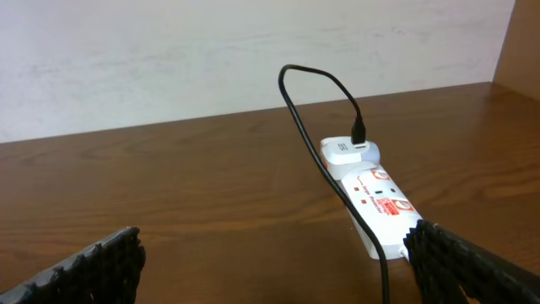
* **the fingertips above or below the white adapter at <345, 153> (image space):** below
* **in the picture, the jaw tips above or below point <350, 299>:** above
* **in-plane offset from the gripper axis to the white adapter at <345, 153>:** 100 millimetres right and 80 millimetres down
